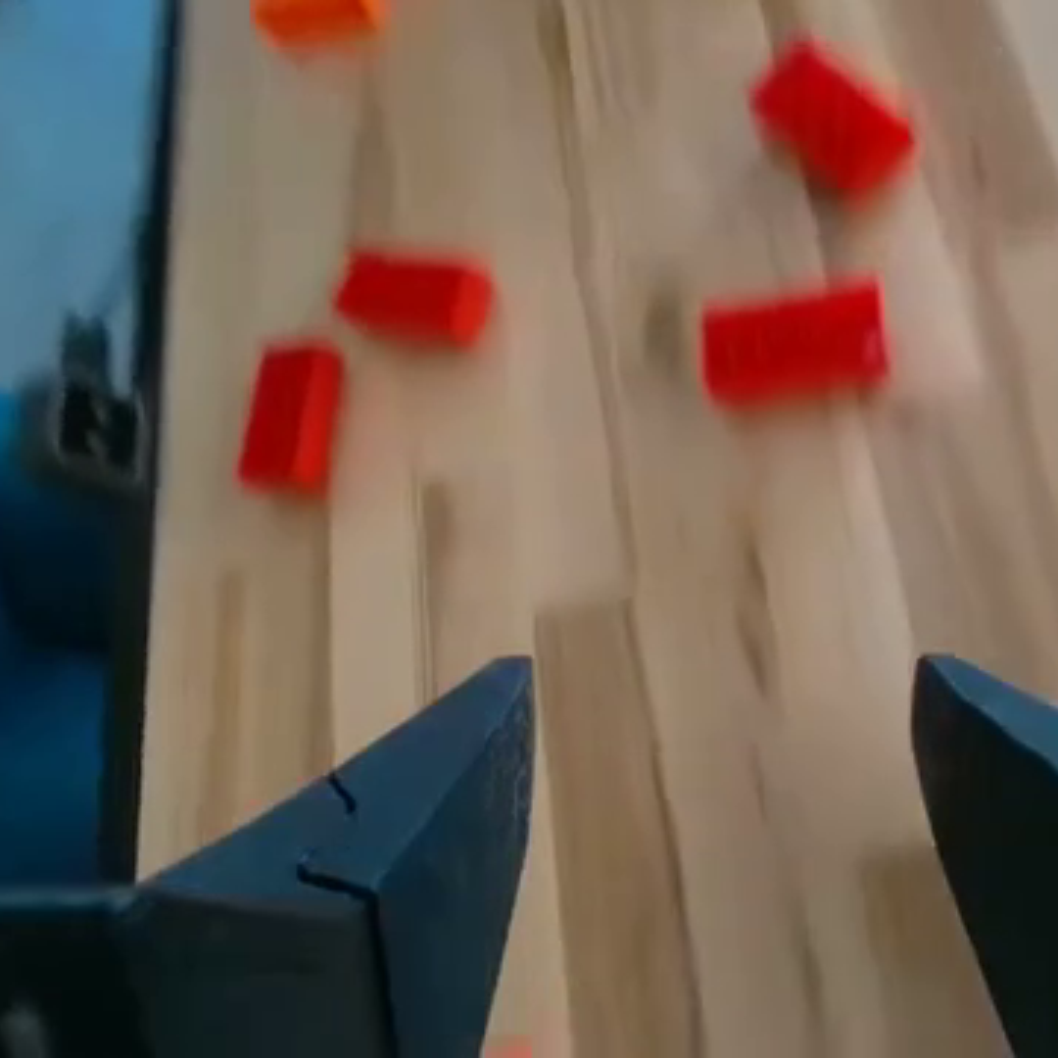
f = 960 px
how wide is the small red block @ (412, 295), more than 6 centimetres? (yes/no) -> no
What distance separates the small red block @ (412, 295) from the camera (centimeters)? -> 39.3
